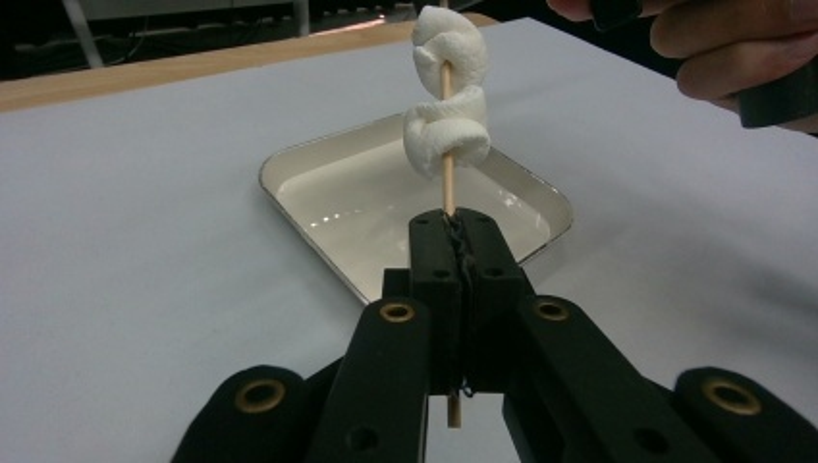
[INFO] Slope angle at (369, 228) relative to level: 1 degree
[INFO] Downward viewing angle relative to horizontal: 44 degrees
